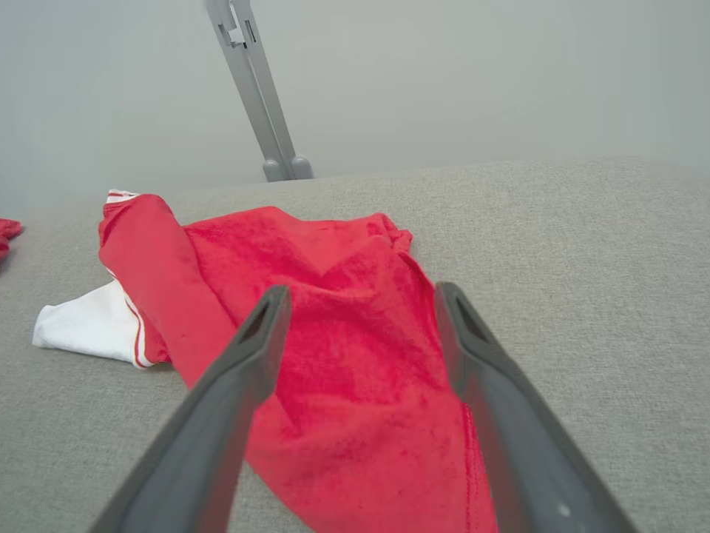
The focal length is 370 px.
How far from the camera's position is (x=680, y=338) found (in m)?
0.245

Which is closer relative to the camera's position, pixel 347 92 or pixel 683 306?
pixel 683 306

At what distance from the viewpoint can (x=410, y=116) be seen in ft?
2.349

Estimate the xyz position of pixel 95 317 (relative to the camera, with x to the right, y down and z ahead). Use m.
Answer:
(-0.240, 0.047, 0.329)

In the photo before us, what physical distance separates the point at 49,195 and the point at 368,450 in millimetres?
1137

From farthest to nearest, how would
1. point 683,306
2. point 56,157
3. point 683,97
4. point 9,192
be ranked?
point 9,192 > point 56,157 > point 683,97 > point 683,306

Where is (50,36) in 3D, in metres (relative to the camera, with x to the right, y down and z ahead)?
(-0.584, -0.442, 0.660)

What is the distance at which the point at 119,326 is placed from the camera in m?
0.316

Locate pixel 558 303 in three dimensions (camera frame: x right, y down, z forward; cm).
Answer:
(15.5, 2.8, 27.9)

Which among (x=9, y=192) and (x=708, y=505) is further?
(x=9, y=192)

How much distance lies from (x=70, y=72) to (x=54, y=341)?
67.9 centimetres

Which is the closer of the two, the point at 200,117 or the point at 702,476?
the point at 702,476

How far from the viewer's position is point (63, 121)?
0.785m

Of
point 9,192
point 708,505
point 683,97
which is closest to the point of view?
point 708,505

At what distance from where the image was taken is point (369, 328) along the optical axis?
0.255 meters

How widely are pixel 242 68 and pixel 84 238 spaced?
1.407 feet

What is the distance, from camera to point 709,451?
196mm

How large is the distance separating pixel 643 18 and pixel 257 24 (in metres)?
0.635

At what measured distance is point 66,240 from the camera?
0.466 m

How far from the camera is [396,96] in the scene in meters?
0.692

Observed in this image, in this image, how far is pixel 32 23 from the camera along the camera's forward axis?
645 millimetres

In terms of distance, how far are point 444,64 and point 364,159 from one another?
23.9 centimetres

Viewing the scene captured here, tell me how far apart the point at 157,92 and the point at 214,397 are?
84.7cm
